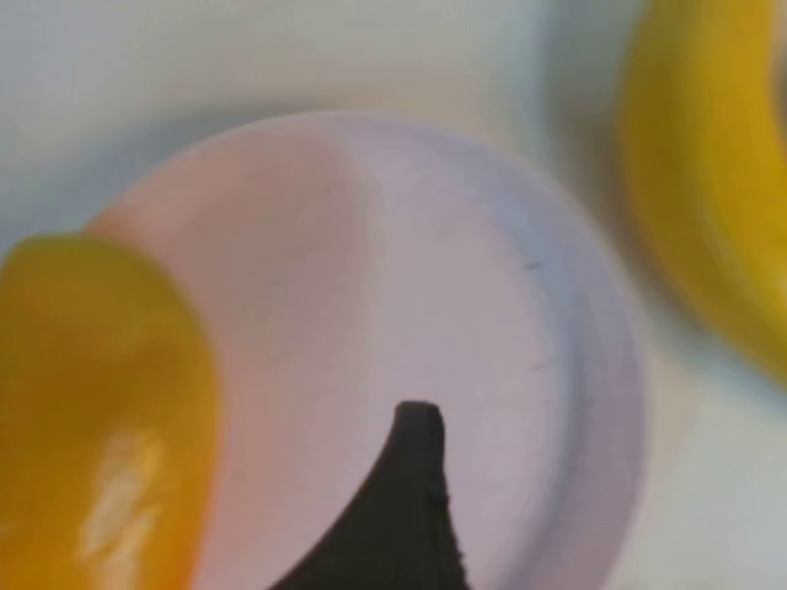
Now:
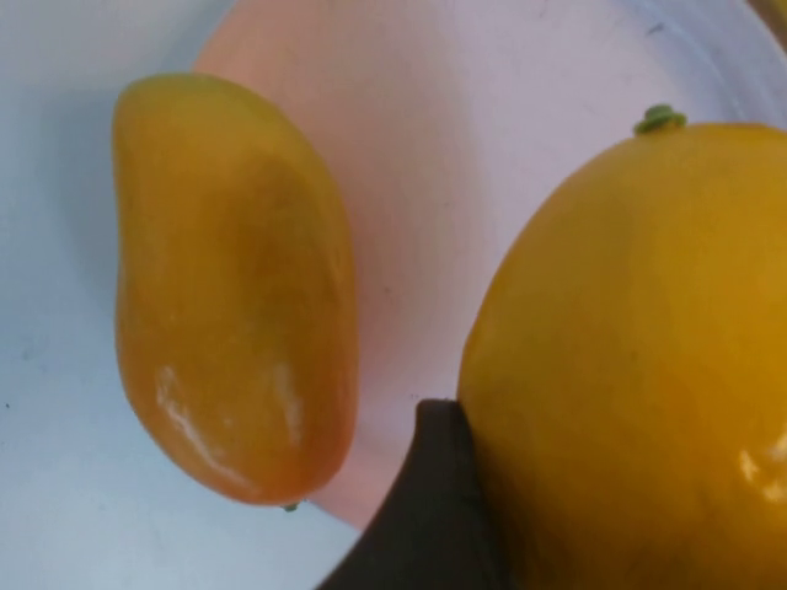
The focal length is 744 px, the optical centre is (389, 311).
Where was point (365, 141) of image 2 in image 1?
[238, 311]
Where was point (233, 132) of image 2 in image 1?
[122, 306]
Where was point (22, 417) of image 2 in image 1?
out of view
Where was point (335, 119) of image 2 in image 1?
[209, 285]
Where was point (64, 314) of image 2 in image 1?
out of view
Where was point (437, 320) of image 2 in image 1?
[286, 494]
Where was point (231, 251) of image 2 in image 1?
[105, 435]
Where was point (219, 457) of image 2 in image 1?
out of view
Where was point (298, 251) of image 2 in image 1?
[175, 436]
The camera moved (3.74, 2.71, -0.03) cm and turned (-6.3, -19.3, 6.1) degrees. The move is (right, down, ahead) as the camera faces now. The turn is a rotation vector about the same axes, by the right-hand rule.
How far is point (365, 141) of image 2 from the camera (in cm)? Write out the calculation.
Same point in image 1: (238, 311)
Lens distortion: small
Corrected for the turn = (238, 311) rotated by (6.3, 19.3, -6.1) degrees = (487, 231)
Shift in x = 487 - 365 = 122 px
Pixels from centre = 487 - 389 = 98 px
Depth = (focal length * move right - pixels from centre * move ahead) / shift = (744 * 3.74 - 98 * (-0.03)) / 122 = (2782.56 - (-2.94)) / 122 = 2785.5 / 122 = 22.8 cm
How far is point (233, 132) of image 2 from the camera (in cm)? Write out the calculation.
Same point in image 1: (122, 306)
Lens distortion: small
Corrected for the turn = (122, 306) rotated by (6.3, 19.3, -6.1) degrees = (379, 240)
Shift in x = 379 - 233 = 146 px
Pixels from centre = 379 - 389 = -10 px
Depth = (focal length * move right - pixels from centre * move ahead) / shift = (744 * 3.74 - (-10) * (-0.03)) / 146 = (2782.56 - 0.3) / 146 = 2782.26 / 146 = 19.1 cm
